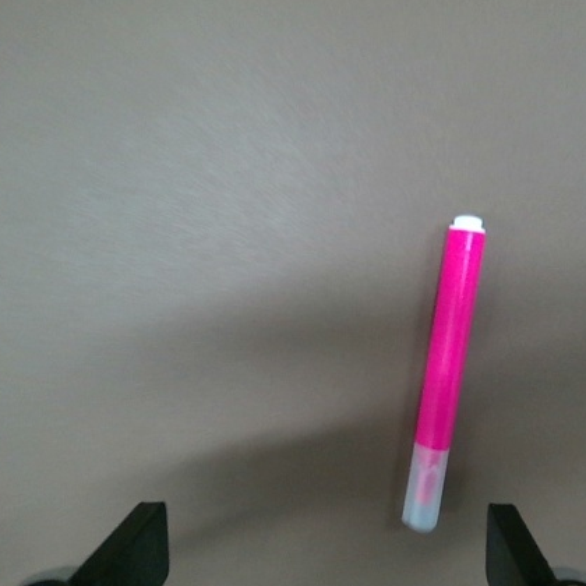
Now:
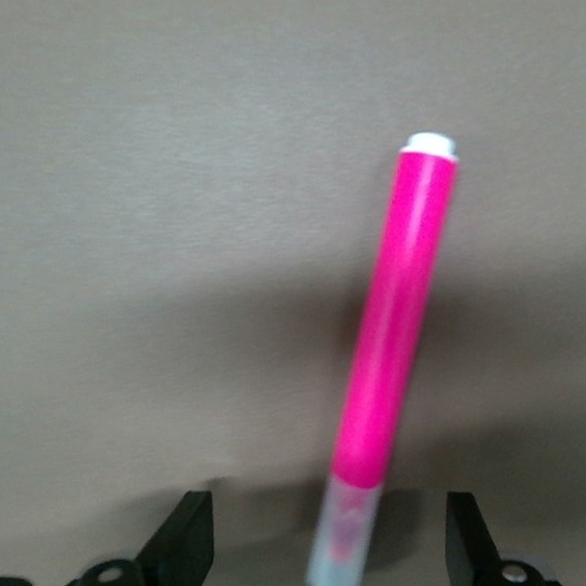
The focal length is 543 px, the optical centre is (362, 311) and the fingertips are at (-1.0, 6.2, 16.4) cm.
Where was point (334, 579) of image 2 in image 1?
[422, 516]
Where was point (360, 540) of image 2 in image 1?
[438, 487]
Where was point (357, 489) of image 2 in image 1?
[435, 451]
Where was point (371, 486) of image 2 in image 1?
[444, 449]
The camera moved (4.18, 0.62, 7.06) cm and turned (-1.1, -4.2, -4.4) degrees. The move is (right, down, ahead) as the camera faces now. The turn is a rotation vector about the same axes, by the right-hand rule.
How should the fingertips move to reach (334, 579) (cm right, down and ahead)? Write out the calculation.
Match in image 1: (422, 516)
Lens distortion: small
Corrected for the turn = (422, 516) rotated by (1.1, 4.2, 4.4) degrees = (446, 512)
Disparity in x = 446 - 334 = 112 px
Pixels from centre = 446 - 362 = 84 px
Depth = (focal length * move right - pixels from centre * move ahead) / disparity = (543 * 4.18 - 84 * 7.06) / 112 = (2269.74 - 593.04) / 112 = 1676.7 / 112 = 15.0 cm
Right of the camera = (x - centre x) * depth / focal length = (334 - 362) * 15.0 / 543 = -0.8 cm
Down from the camera = (y - centre y) * depth / focal length = (579 - 311) * 15.0 / 543 = 7.4 cm
Offset = (right, down, depth) - fingertips = (-0.8, 7.4, 15.0) - (-1.0, 6.2, 16.4) = (0.2, 1.2, -1.4) cm
Would the fingertips close on that exact spot? maybe
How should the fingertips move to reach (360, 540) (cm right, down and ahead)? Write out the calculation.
Match in image 1: (438, 487)
Lens distortion: small
Corrected for the turn = (438, 487) rotated by (1.1, 4.2, 4.4) degrees = (465, 484)
Disparity in x = 465 - 360 = 105 px
Pixels from centre = 465 - 362 = 103 px
Depth = (focal length * move right - pixels from centre * move ahead) / disparity = (543 * 4.18 - 103 * 7.06) / 105 = (2269.74 - 727.18) / 105 = 1542.56 / 105 = 14.7 cm
Right of the camera = (x - centre x) * depth / focal length = (360 - 362) * 14.7 / 543 = -0.1 cm
Down from the camera = (y - centre y) * depth / focal length = (540 - 311) * 14.7 / 543 = 6.2 cm
Offset = (right, down, depth) - fingertips = (-0.1, 6.2, 14.7) - (-1.0, 6.2, 16.4) = (0.9, 0.0, -1.7) cm
Would the fingertips close on that exact spot? yes
